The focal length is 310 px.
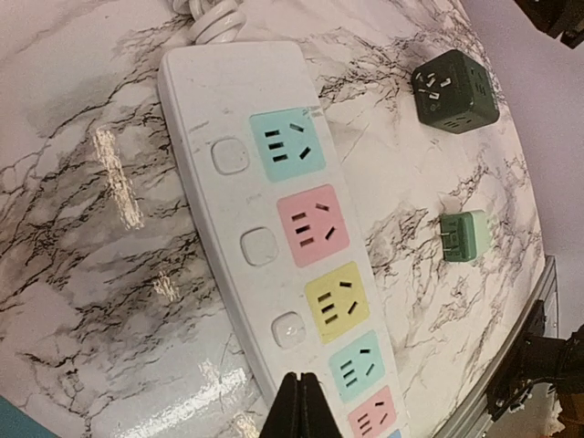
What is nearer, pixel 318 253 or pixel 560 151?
pixel 318 253

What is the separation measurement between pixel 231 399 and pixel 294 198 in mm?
115

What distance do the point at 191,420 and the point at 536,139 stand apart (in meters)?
0.545

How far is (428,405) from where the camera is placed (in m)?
0.230

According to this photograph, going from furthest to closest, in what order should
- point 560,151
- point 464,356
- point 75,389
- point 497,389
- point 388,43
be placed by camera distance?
point 560,151
point 497,389
point 464,356
point 388,43
point 75,389

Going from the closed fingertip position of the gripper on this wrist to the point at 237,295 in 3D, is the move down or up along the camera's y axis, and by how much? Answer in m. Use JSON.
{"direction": "up", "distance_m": 0.023}

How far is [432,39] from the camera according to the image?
281 millimetres

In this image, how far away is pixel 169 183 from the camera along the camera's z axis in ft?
0.478

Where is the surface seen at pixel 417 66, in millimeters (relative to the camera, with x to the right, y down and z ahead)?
(116, -154, 256)

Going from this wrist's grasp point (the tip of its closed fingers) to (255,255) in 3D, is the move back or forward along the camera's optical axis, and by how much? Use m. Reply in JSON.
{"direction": "forward", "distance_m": 0.039}

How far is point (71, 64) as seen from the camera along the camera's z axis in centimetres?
12.0

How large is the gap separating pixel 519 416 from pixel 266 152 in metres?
0.551

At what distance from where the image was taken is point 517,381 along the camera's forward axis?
29.8 centimetres

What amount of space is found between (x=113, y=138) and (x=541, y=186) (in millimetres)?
550

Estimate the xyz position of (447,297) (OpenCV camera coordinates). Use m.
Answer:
(0.133, 0.064, 0.246)

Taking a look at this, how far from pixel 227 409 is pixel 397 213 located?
6.85 inches

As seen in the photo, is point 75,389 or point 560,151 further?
point 560,151

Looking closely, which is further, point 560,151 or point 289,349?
point 560,151

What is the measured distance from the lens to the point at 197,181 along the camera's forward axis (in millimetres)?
125

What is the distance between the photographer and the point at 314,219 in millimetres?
149

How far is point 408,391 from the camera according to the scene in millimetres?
217

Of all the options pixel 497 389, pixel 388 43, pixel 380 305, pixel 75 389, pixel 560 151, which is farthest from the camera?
pixel 560 151

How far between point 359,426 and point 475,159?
0.282 m

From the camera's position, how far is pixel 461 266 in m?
0.260

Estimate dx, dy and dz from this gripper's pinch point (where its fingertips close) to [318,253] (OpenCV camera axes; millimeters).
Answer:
(9, -40, 56)

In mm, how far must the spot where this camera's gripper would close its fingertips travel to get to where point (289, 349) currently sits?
45

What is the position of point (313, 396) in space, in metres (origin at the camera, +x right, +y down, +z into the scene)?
(0.004, 0.047, 0.076)
